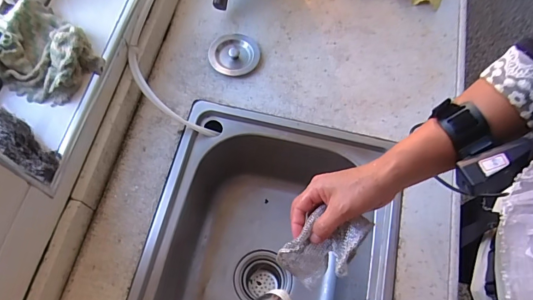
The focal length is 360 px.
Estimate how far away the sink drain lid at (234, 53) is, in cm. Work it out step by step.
Opposite edges: (207, 55), (261, 55)
Actual size ≈ 9.5 cm
Size in the image = 261 - 207 = 54 px
Distance from the camera = focal length · actual size / size in the image = 360 · 9.5 / 54 = 63.3 cm
